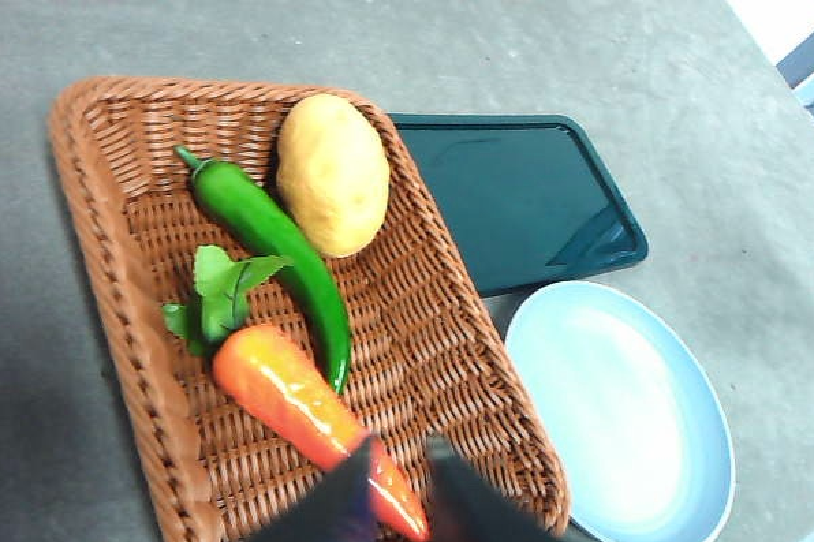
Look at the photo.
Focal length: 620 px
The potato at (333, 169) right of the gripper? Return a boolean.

false

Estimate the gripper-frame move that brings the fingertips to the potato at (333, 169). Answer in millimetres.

38 millimetres to the left / 34 millimetres up / 240 millimetres forward

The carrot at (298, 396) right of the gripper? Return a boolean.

false

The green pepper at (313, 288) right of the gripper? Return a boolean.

false

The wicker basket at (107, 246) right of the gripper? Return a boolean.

false

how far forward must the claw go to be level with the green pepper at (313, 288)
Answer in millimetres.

approx. 219 millimetres

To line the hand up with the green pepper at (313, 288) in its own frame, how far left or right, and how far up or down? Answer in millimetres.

50 millimetres to the left / 27 millimetres down

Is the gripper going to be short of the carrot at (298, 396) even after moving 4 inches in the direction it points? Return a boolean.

true

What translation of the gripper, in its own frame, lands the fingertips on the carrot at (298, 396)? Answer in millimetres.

50 millimetres to the left / 63 millimetres down / 160 millimetres forward

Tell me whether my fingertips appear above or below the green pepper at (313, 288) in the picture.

below

